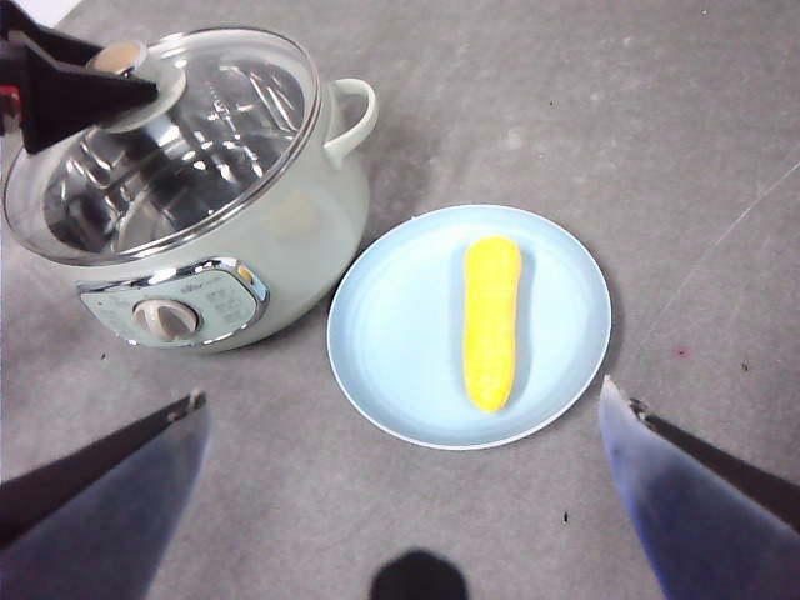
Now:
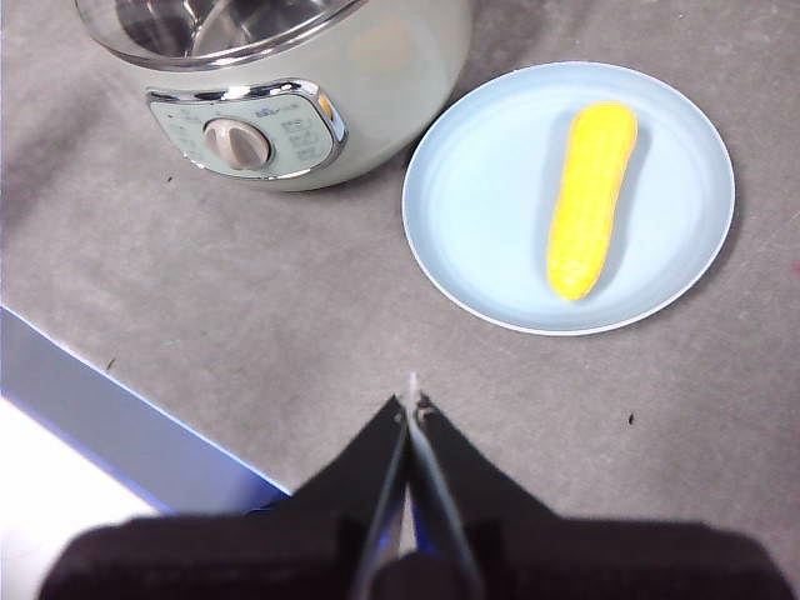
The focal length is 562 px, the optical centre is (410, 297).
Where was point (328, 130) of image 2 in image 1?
[250, 294]
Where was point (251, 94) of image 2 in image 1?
[177, 275]
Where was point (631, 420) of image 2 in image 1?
[566, 518]
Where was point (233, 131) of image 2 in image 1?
[161, 309]
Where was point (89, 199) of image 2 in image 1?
[22, 388]
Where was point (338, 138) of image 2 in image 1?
[260, 298]
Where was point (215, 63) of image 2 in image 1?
[142, 254]
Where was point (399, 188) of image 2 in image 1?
[324, 332]
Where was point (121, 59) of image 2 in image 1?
[50, 260]
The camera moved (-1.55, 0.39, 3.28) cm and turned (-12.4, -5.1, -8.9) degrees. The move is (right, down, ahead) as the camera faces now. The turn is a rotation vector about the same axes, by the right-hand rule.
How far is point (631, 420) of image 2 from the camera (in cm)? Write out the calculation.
Same point in image 1: (566, 518)
Lens distortion: small
Without the rotation = (566, 518) rotated by (12.4, 5.1, 8.9) degrees = (584, 415)
Shift in x = 584 − 631 = -47 px
Pixels from centre = 584 − 410 = 174 px
Depth = (focal length × move right − pixels from centre × move ahead) / shift = (562 × (-1.55) − 174 × 3.28) / (-47) = (-871.1 − 570.72) / (-47) = -1441.82 / (-47) = 30.7 cm
